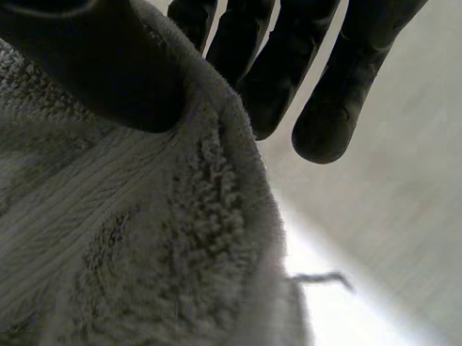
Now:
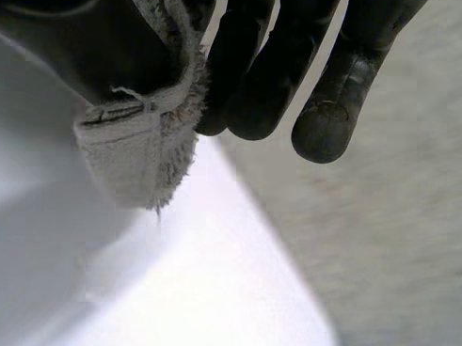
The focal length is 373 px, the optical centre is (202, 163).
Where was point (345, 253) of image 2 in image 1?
[440, 295]
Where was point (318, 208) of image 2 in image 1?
[397, 254]
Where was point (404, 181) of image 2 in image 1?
out of view
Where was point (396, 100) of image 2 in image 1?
[446, 133]
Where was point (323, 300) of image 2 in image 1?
out of view
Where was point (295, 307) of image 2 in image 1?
out of view
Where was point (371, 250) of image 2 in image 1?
out of view
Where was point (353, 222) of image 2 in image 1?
[438, 261]
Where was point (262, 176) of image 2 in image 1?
[331, 234]
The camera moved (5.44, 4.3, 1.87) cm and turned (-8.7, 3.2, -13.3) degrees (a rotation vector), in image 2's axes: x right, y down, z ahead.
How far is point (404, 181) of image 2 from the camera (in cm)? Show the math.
Same point in image 1: out of view, so can't triangulate
Estimated depth ≈ 52.0 cm
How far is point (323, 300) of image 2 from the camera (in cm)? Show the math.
Same point in image 1: out of view, so can't triangulate
Estimated depth ≈ 59.8 cm
